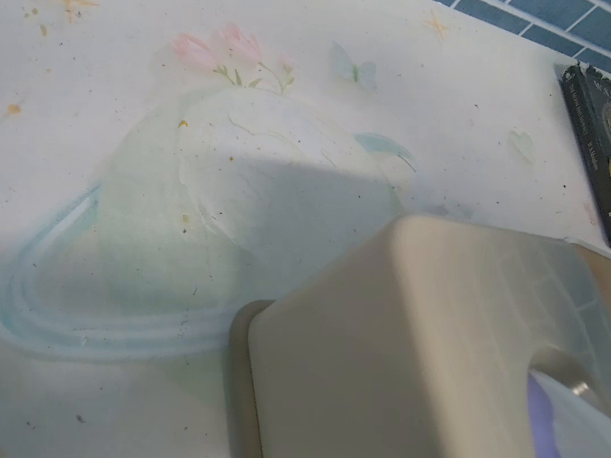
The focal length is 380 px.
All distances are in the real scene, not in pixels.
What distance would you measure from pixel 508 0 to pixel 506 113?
15.2 cm

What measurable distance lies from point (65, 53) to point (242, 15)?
0.403ft

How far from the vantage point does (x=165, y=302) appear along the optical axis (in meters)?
0.172

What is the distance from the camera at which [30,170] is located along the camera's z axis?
0.169 m

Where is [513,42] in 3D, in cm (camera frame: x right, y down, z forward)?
(22.9, -18.9, 47.6)

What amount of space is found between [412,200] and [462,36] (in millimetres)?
225

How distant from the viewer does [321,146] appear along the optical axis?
0.866 feet

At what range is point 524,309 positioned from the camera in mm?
134

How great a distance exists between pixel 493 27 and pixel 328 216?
353mm

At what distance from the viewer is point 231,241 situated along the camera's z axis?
202 millimetres

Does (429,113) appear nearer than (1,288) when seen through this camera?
No

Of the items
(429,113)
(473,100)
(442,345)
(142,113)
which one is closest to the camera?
(442,345)

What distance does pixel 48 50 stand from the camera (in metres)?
0.198

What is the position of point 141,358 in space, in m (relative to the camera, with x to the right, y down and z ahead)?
(-0.072, 0.053, 0.156)

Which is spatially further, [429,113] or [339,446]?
[429,113]

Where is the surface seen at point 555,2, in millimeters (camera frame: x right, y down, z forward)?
(282, -237, 498)

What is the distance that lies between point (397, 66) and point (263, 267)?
0.742ft

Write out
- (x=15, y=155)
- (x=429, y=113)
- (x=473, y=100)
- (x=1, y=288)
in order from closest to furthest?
(x=1, y=288), (x=15, y=155), (x=429, y=113), (x=473, y=100)

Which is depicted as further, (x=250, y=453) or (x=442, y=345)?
(x=250, y=453)

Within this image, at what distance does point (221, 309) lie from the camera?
0.183 meters

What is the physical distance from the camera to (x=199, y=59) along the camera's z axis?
244mm

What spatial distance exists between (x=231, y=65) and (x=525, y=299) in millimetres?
209

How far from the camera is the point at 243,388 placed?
0.171m
